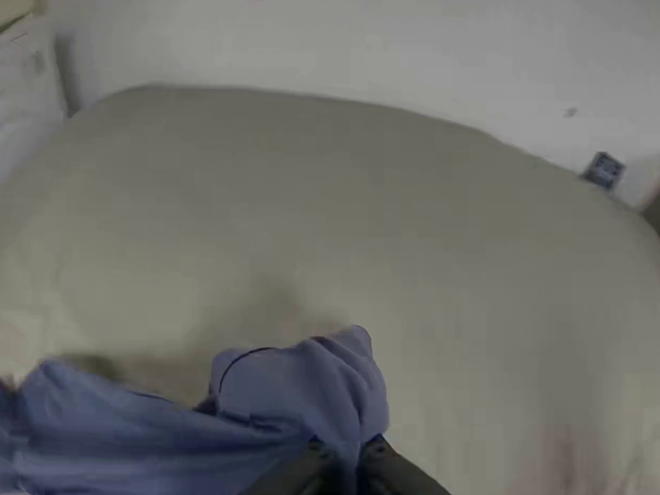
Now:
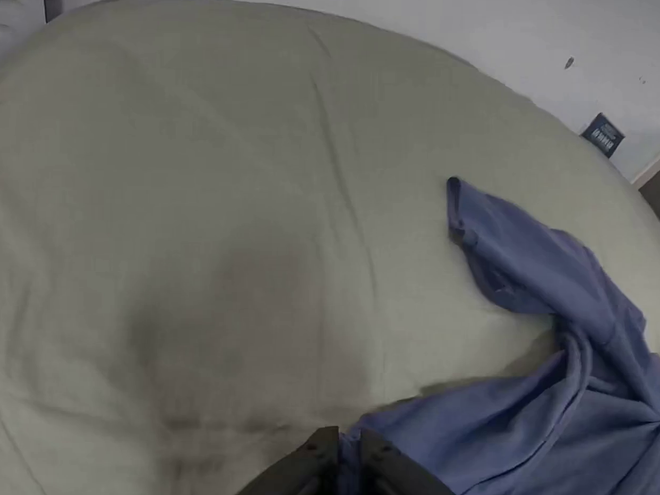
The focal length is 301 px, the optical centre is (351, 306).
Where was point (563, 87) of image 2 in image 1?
[565, 135]
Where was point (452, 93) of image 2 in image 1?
[478, 194]
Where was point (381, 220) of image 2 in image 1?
[460, 369]
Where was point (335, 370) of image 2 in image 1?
[452, 475]
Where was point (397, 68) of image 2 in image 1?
[431, 178]
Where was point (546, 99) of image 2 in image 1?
[547, 148]
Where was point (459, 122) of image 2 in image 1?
[491, 234]
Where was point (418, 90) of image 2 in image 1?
[454, 205]
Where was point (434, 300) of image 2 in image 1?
[496, 417]
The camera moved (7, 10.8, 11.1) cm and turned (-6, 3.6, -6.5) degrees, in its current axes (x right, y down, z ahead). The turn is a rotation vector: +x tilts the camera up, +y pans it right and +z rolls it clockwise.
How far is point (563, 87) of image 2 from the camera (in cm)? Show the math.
In image 1: (565, 135)
Lens distortion: too large to triangulate
Estimated depth ≈ 61.3 cm
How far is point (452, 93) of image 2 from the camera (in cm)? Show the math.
In image 1: (478, 194)
Lens distortion: too large to triangulate
Estimated depth ≈ 39.5 cm
